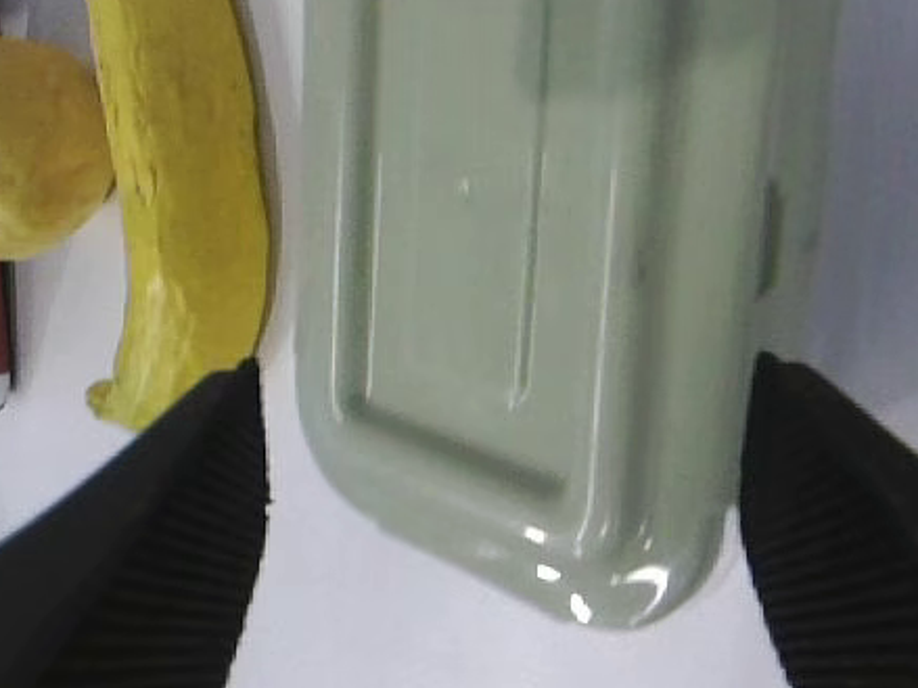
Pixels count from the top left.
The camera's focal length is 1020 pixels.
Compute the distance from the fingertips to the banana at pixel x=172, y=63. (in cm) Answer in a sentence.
The gap is 21 cm.
